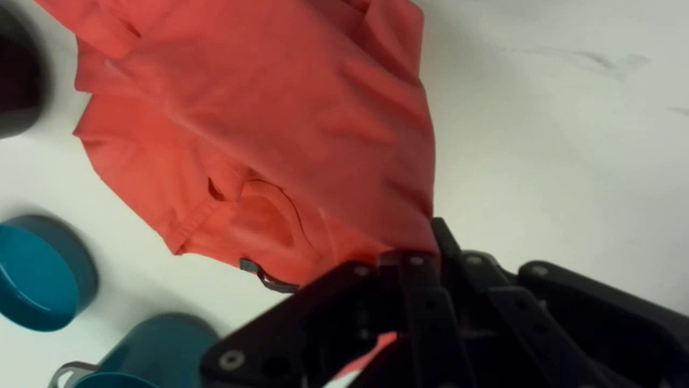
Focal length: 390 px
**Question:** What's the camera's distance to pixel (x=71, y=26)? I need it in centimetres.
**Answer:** 28 centimetres.

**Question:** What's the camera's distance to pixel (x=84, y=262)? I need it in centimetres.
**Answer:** 37 centimetres.

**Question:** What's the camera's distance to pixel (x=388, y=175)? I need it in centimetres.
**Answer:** 15 centimetres.

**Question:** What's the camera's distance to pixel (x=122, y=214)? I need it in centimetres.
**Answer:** 36 centimetres.

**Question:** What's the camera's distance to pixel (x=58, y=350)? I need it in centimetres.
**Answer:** 43 centimetres.

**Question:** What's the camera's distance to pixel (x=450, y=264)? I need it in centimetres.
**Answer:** 13 centimetres.

